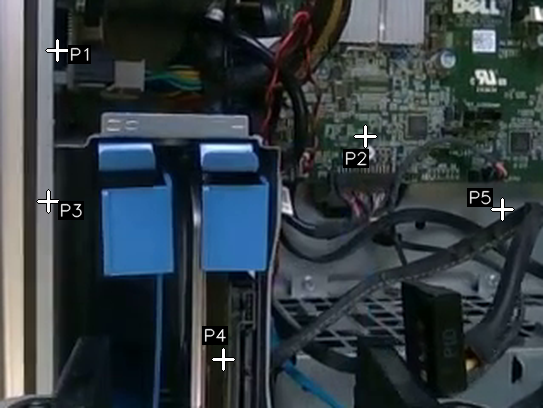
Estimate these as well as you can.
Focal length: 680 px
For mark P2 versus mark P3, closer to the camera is mark P3.
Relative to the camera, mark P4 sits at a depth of 0.212 metres.
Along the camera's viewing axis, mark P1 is 0.193 metres out.
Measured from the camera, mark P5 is 0.391 metres away.
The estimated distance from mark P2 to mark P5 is 0.095 metres.
